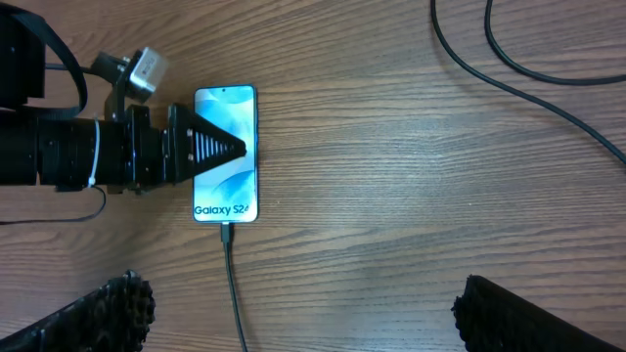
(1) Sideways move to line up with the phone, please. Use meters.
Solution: Left 0.097m.
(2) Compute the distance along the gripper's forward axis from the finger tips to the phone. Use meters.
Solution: 0.254m.
